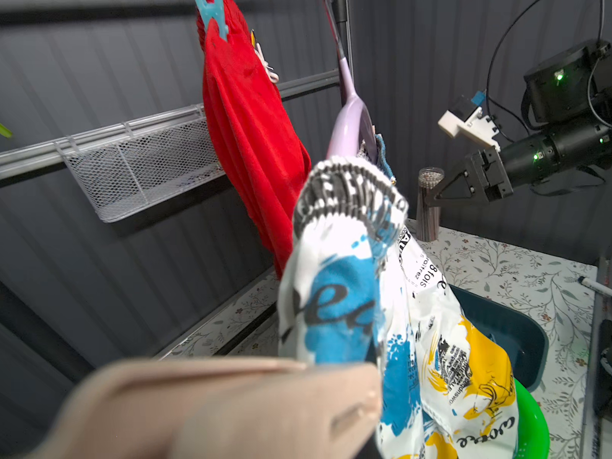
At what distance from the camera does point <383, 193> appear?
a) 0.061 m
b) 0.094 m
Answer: b)
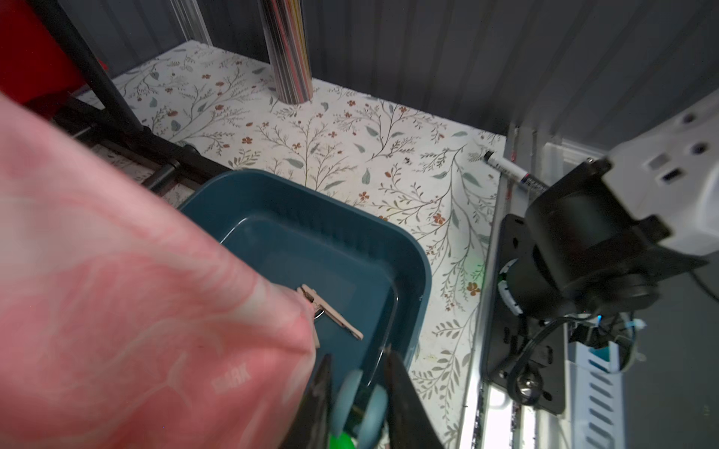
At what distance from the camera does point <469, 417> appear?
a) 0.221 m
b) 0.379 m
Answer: a)
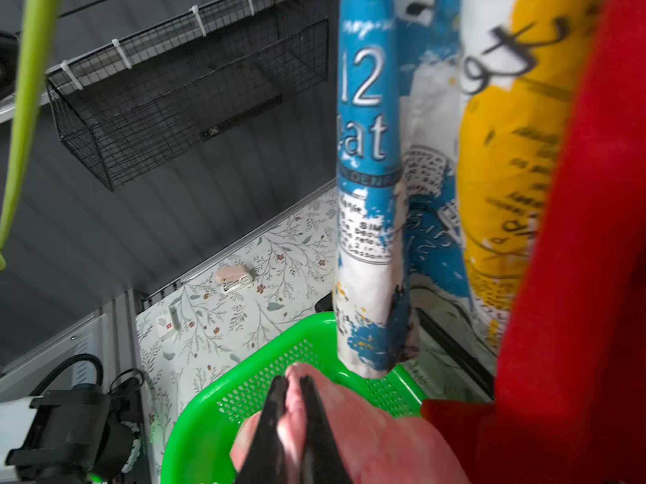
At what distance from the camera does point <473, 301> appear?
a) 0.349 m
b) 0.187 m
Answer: b)
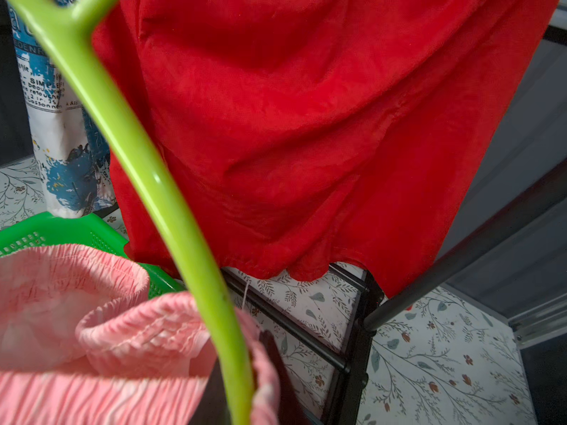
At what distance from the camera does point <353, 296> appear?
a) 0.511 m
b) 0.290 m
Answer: a)
